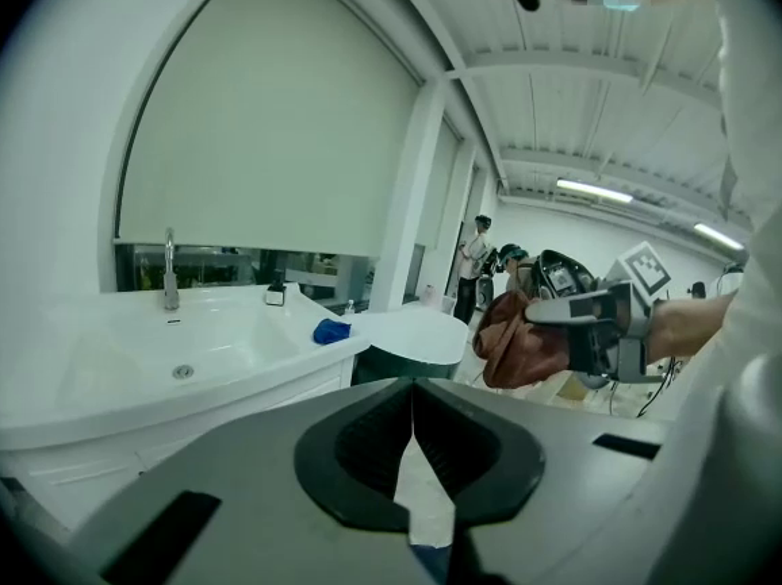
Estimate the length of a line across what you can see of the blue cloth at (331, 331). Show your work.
Real span ≈ 10.4 cm
Opposite edges: (314, 331), (349, 331)
Span in pixels = 349 - 314 = 35 px
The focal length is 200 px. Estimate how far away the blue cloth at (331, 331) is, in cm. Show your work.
Depth = focal length · real span / span in pixels = 200 · 10.4 / 35 = 59.4 cm
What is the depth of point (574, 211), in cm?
329.9
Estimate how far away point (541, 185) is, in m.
3.398
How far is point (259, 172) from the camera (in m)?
0.717
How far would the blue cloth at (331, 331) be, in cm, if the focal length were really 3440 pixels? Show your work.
Depth = focal length · real span / span in pixels = 3440 · 10.4 / 35 = 1022.2 cm
